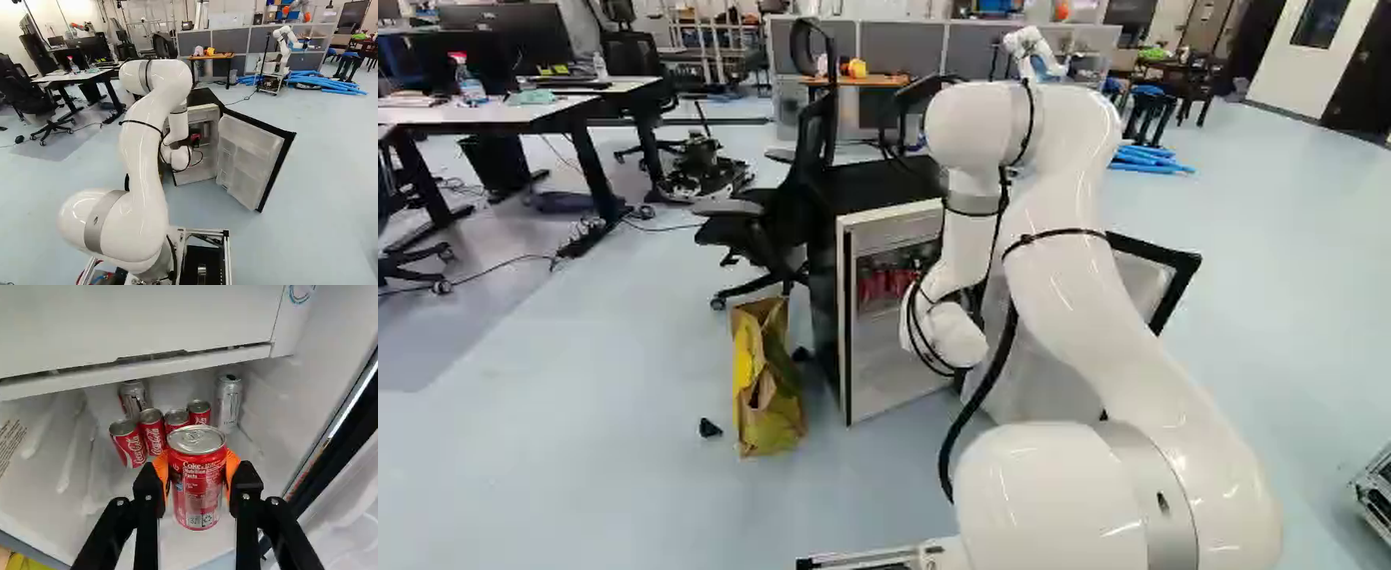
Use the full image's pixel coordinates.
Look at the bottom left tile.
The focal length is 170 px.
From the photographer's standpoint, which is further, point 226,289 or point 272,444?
point 272,444

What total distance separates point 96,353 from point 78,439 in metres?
0.254

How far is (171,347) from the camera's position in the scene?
0.647ft

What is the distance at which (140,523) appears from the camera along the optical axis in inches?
4.33

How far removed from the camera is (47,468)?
9.97 inches

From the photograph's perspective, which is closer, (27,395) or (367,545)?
(27,395)

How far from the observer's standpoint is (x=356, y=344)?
18.5cm

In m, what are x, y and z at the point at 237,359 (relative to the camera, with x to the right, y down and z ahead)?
(0.069, -0.096, 0.242)

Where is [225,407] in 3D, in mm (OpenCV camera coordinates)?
(88, -49, 409)

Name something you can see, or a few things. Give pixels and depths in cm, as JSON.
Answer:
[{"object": "red soda can", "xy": [196, 488], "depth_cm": 16.2}]

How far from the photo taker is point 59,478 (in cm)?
27.8

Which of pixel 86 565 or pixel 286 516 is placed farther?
pixel 286 516

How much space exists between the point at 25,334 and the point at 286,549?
24.2 centimetres

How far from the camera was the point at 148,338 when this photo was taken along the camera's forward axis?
182mm

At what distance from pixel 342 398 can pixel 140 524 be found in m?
0.273

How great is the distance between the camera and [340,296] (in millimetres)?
182

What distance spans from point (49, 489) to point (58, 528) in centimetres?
5.6

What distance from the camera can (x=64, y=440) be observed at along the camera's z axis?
1.037 feet
